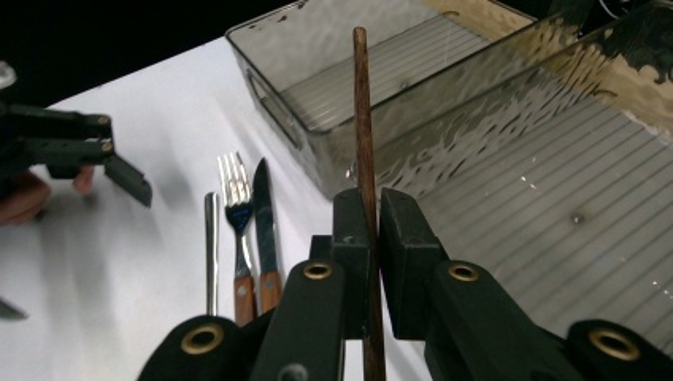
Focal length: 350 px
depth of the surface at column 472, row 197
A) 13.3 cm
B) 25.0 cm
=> B
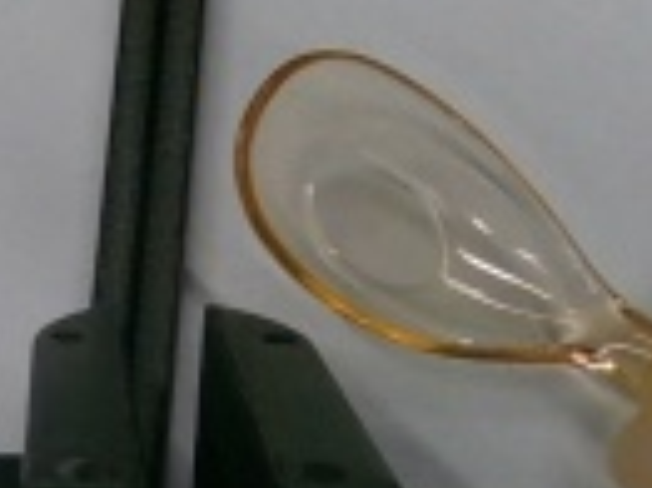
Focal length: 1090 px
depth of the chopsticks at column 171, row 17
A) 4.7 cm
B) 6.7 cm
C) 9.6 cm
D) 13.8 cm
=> D
